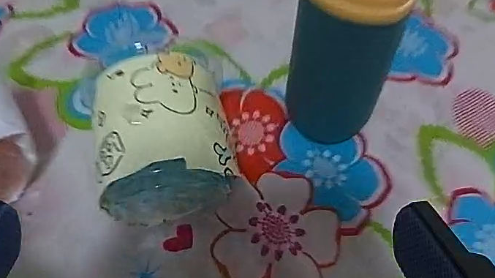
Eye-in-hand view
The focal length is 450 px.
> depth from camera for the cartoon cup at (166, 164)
The depth is 180 mm.
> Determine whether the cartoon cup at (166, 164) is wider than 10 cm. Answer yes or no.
no
